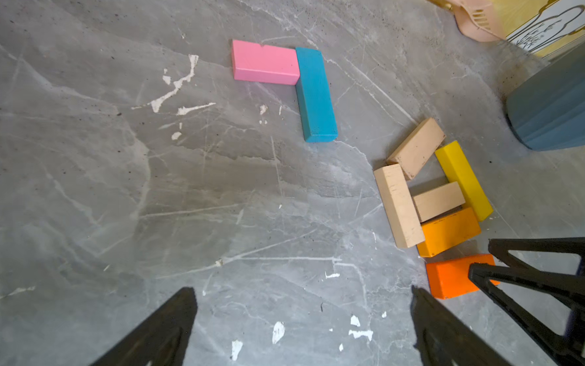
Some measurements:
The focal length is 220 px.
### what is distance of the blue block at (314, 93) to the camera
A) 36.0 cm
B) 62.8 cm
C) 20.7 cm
C

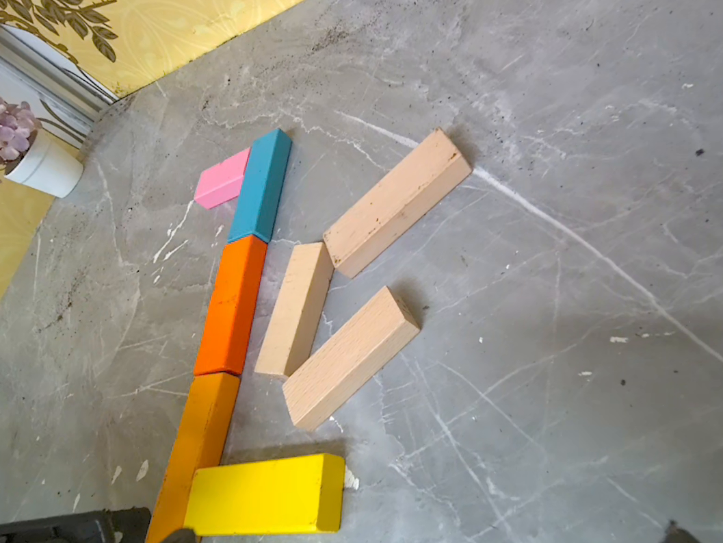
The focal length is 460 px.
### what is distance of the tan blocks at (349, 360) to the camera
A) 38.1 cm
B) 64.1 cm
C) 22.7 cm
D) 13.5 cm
C

